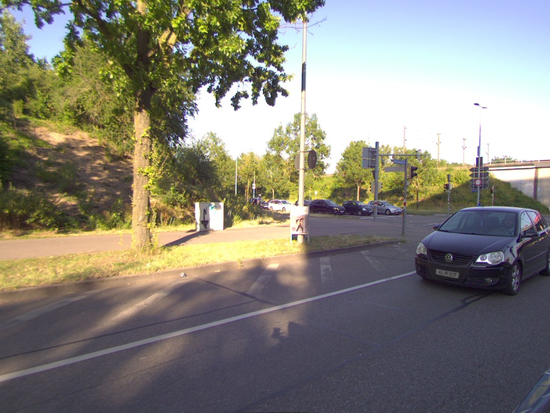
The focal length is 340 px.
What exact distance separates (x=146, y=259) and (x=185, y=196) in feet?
38.1

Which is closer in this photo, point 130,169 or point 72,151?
point 72,151

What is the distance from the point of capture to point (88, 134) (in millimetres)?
21130

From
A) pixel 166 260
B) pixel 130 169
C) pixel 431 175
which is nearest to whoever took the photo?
pixel 166 260

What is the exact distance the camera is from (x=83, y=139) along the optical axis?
19.8 meters

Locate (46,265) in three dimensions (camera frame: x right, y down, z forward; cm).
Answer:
(-460, 114, 699)

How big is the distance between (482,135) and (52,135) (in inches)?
1329

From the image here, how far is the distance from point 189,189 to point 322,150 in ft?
55.0

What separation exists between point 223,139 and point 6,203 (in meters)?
42.9

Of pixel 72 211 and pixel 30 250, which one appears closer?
pixel 30 250

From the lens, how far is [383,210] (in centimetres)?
3637

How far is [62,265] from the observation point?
7.05 meters

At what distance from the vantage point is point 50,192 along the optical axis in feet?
39.4

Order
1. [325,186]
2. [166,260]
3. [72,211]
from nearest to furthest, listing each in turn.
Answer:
[166,260]
[72,211]
[325,186]

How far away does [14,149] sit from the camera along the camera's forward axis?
1531 centimetres

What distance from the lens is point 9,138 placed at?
16.1 m

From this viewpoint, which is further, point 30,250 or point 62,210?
point 62,210

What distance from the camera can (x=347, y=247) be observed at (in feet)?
34.7

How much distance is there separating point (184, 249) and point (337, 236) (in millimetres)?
6110

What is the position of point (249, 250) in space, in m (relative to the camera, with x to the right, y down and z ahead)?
(-0.67, 1.12, 9.09)

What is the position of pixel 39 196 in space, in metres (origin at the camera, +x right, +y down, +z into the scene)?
(-7.75, -0.33, 11.40)

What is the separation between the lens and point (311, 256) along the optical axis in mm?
9294

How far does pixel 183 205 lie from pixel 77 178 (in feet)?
16.2
